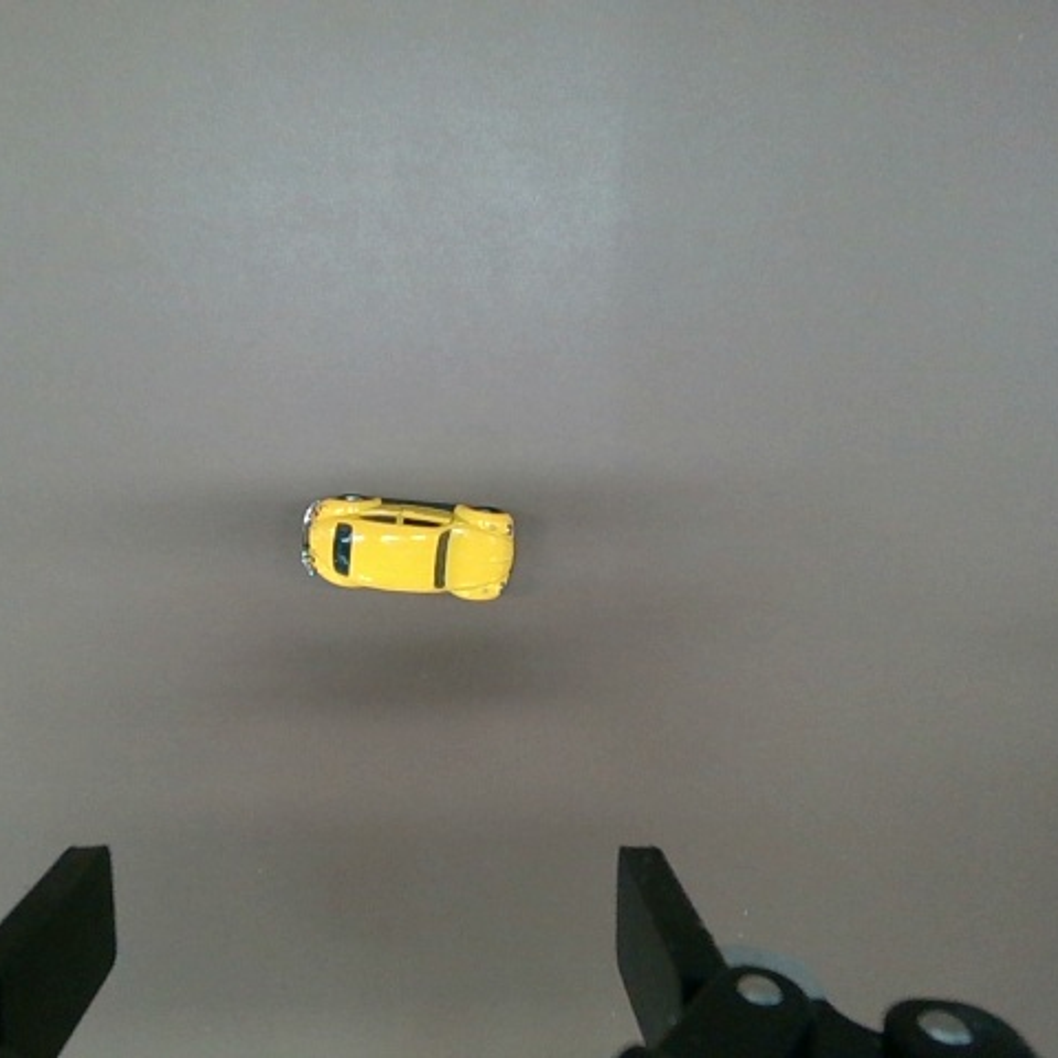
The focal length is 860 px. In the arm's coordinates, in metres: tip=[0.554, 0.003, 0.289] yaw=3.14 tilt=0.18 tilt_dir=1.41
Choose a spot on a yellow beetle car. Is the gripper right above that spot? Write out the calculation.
Yellow beetle car: at (364, 541)
Where the gripper would land: (416, 525)
Error right in the picture ≈ -0.025 m
Error up in the picture ≈ -0.008 m
Picture right, in the arm's axes = (cos(yaw), sin(yaw)) = (cos(3.14), sin(3.14)) = (-1.000, 0.002)
Picture up, in the arm's axes = (-sin(yaw), cos(yaw)) = (-0.002, -1.000)
Move = error right × picture right + error up × picture up = -0.025 × (-1.000, 0.002) + (-0.008) × (-0.002, -1.000) = (0.025, 0.008) m
Goal = tip + move = (0.554, 0.003) + (0.025, 0.008) = (0.579, 0.011) m
Distance to move = √(0.025² + 0.008²) = 0.026 m
Lined up (within 0.02 m)? 0.026 ≥ 0.02, so no
